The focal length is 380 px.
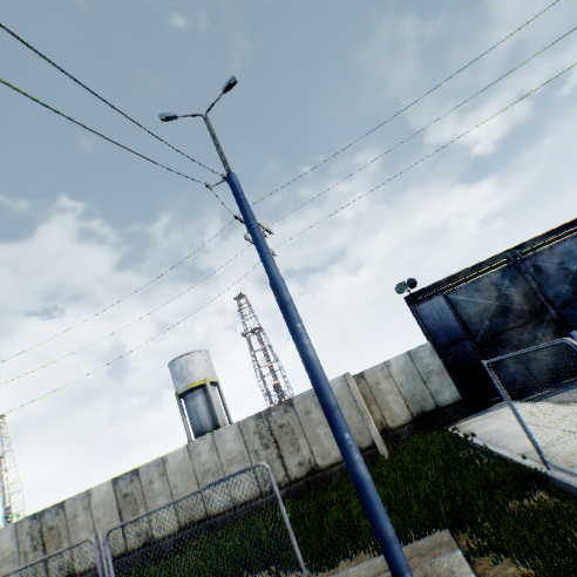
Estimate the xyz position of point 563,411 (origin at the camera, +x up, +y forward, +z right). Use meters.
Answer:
(-3.51, 11.06, 7.88)

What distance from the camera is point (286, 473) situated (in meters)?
15.1

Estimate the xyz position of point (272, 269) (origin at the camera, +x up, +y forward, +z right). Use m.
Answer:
(0.38, 7.31, -0.32)

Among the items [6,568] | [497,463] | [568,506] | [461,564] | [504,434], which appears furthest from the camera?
[6,568]

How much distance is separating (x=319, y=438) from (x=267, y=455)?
7.29 feet

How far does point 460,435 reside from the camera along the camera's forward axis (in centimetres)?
1391

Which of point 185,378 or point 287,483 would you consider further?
point 185,378

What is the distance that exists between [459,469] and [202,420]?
2873cm

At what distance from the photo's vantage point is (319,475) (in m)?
14.8

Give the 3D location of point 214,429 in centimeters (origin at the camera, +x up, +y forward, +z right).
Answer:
(-1270, 3408, -675)

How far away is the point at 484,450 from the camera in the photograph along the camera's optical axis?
34.0 ft

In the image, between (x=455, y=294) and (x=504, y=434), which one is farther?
(x=455, y=294)

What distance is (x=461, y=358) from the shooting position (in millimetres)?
17932

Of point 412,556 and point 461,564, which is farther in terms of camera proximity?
point 412,556

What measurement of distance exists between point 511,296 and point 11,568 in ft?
83.6

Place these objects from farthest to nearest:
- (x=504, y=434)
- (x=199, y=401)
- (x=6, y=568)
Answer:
(x=199, y=401) > (x=6, y=568) > (x=504, y=434)

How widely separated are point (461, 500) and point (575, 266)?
15.7 m

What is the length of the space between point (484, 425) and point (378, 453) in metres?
3.97

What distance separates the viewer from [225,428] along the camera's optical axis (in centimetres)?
1598

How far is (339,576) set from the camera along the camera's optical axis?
6674 millimetres

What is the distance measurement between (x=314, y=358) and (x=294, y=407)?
968 cm

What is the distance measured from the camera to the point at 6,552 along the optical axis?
647 inches

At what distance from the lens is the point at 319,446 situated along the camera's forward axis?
1507 centimetres
